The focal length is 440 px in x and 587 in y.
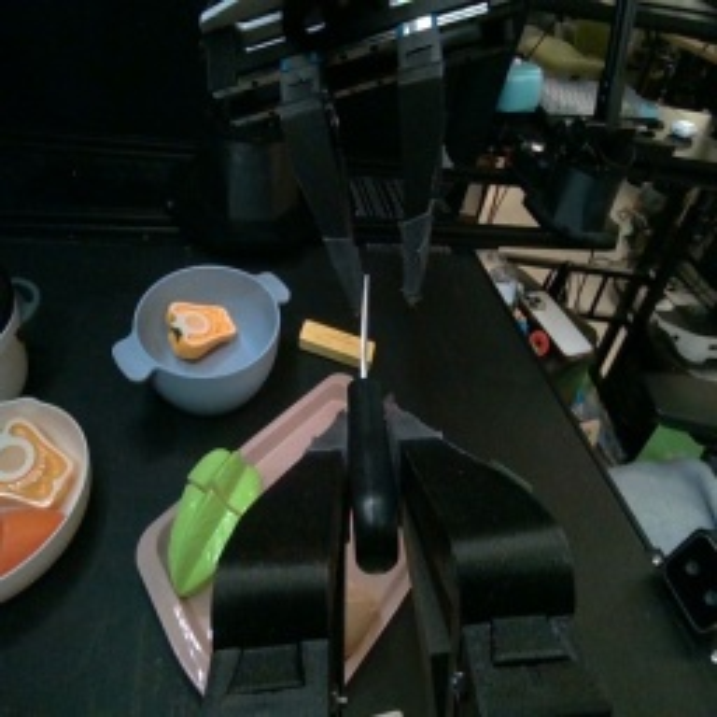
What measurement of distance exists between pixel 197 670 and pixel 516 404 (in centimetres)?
34.3

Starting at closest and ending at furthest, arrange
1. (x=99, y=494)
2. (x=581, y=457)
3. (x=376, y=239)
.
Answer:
(x=99, y=494)
(x=581, y=457)
(x=376, y=239)

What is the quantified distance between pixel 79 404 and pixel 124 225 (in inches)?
8.56

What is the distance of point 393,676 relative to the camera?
28.0 cm

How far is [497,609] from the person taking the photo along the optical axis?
0.071m

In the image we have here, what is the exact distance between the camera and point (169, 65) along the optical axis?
1.863ft

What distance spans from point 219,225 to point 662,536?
633 millimetres

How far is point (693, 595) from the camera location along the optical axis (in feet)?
1.067

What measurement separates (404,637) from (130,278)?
0.384 metres

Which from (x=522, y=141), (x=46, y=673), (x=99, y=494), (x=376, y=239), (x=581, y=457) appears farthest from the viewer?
(x=522, y=141)

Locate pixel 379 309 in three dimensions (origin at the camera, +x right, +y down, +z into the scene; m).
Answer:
(0.023, -0.045, 0.511)

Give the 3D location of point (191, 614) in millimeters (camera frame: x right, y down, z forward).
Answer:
(-105, 119, 273)

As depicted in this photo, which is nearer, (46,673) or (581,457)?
(46,673)

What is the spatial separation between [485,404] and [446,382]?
0.043 metres

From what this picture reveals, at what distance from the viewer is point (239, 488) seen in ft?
0.975

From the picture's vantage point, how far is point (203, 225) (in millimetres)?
515

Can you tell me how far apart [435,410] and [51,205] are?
47.3cm

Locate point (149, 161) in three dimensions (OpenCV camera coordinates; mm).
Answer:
(-293, -211, 609)

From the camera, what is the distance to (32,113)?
1.881 feet

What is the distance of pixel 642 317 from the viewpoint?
1.439 meters

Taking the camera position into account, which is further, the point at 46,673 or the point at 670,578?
the point at 670,578

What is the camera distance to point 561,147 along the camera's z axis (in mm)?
685

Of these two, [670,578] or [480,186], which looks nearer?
[670,578]
